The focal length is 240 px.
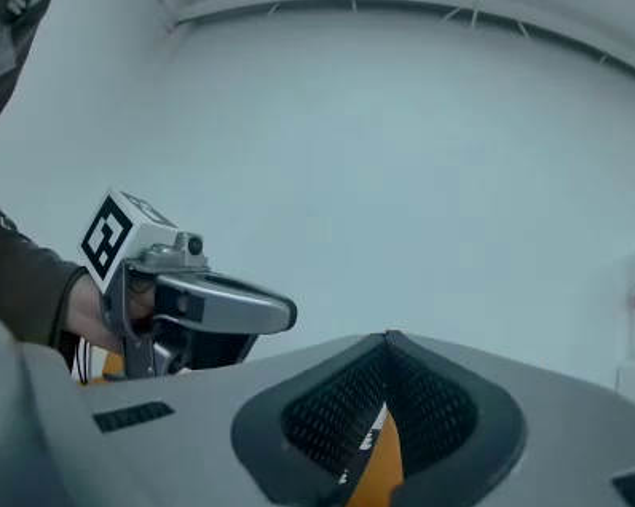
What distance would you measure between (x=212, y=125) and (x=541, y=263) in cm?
156.7

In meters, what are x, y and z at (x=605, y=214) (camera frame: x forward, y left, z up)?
(0.551, -1.197, 0.118)

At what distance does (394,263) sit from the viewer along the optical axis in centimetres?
78.4

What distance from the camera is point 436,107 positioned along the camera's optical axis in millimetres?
821

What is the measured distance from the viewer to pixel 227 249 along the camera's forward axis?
3.135 ft

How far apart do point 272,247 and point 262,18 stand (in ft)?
5.153

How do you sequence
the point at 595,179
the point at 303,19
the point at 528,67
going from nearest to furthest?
the point at 595,179 → the point at 528,67 → the point at 303,19

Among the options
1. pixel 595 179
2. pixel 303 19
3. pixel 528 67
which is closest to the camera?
pixel 595 179

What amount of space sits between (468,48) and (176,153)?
162.1 centimetres

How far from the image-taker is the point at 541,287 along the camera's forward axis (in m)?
0.627

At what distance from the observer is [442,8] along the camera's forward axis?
34.45 inches

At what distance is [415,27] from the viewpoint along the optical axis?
91.5 centimetres

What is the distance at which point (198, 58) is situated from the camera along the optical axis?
126.6 cm

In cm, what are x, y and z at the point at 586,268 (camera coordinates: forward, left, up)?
(57.0, -100.7, -10.7)

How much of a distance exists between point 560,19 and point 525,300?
5.302 ft

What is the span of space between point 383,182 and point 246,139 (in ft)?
2.119

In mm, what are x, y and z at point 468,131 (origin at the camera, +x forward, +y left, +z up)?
(771, -600, 499)

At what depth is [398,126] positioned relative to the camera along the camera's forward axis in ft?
2.795

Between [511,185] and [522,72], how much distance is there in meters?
0.736

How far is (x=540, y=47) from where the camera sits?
2.288 ft

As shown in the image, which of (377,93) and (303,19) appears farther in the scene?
(303,19)

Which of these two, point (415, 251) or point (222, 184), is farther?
point (222, 184)

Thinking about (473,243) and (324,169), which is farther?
(324,169)
